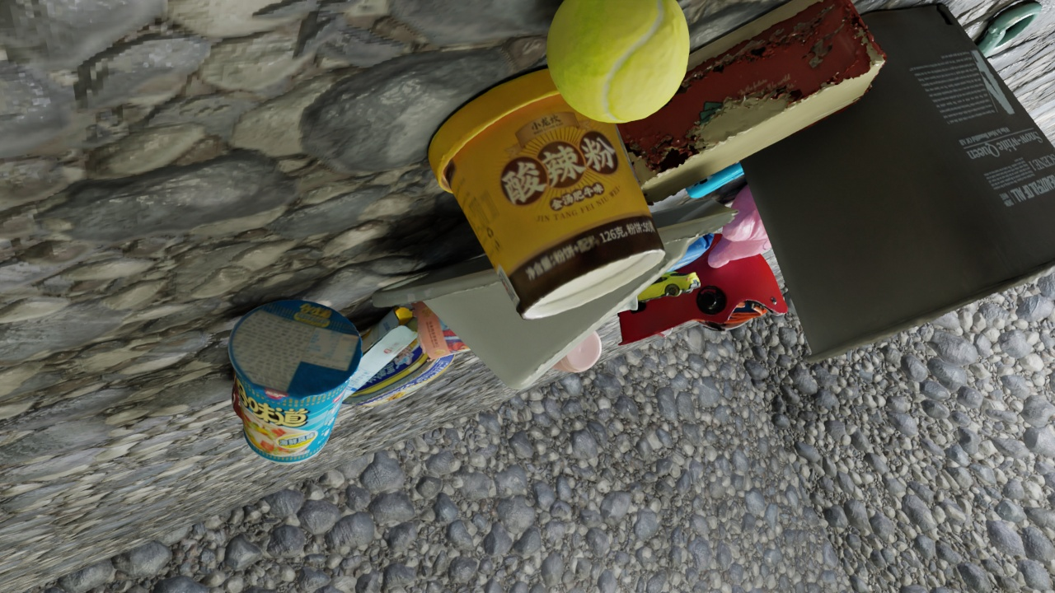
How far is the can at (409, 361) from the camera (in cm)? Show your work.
Endpoints: (408, 309), (355, 405)
Physical span ≈ 12.3 cm
Apparent span = √((408 − 355)² + (405 − 309)²) = 110 px
Focal length ≈ 760 px
Depth = focal length × physical span ÷ apparent span = 760 × 12.3 ÷ 110 = 85.0 cm
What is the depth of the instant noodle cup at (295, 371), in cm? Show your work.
Endpoints: (293, 299), (293, 463)
Physical span ≈ 13.1 cm
Apparent span = 463 − 299 = 164 px
Depth = focal length × physical span ÷ apparent span = 760 × 13.1 ÷ 164 = 60.7 cm
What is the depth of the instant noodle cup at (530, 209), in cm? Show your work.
Endpoints: (487, 90), (611, 292)
Physical span ≈ 14.1 cm
Apparent span = √((611 − 487)² + (292 − 90)²) = 237 px
Depth = focal length × physical span ÷ apparent span = 760 × 14.1 ÷ 237 = 45.2 cm
